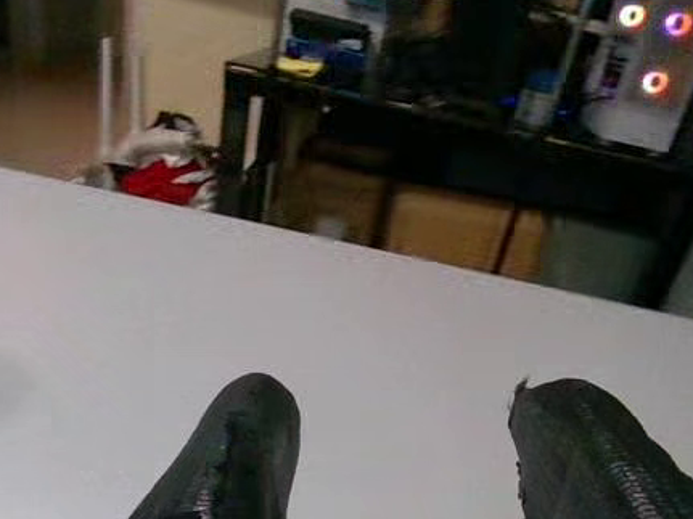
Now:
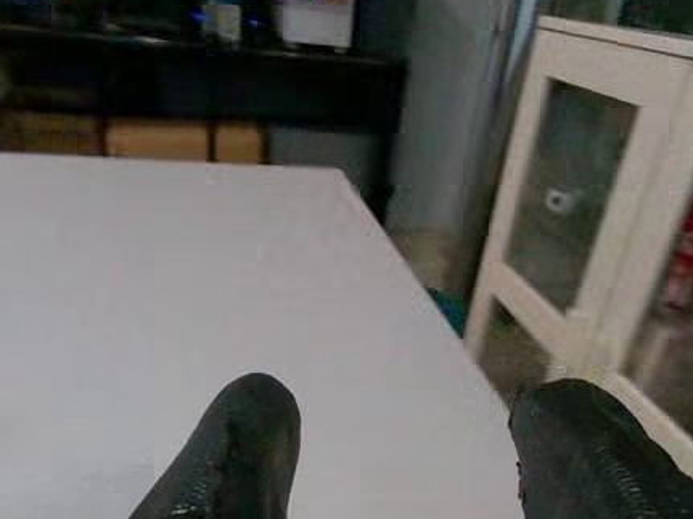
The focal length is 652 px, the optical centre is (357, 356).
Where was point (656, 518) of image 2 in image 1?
on the gripper
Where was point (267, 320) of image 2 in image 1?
out of view
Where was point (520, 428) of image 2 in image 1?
on the gripper
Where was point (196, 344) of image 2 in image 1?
out of view
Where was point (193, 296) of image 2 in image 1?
out of view
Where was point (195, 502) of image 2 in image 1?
on the gripper
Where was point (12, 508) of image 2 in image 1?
out of view
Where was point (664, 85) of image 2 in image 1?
out of view
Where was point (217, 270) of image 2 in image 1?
out of view
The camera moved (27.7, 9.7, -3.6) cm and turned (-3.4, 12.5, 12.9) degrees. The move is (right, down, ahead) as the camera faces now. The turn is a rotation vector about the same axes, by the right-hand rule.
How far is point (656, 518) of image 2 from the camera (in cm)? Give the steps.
Same point in image 1: it moves with the camera, so can't triangulate
Depth ≈ 6.3 cm
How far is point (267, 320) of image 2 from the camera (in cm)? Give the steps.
Same point in image 1: out of view, so can't triangulate
Depth ≈ 39.7 cm
